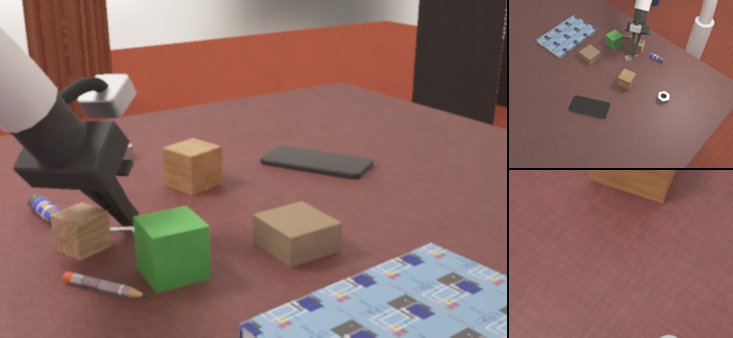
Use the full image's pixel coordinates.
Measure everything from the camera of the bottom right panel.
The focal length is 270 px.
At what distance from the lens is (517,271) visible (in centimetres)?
15.2

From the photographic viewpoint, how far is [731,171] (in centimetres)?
19.2

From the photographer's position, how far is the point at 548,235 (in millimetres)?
164

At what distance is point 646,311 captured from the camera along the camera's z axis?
0.459 feet

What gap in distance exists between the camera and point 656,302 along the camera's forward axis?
0.142m

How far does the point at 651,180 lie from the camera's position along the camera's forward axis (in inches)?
6.37

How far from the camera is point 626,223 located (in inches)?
6.62

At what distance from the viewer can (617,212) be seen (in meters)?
0.172

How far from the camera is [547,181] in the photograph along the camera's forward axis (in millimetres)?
185
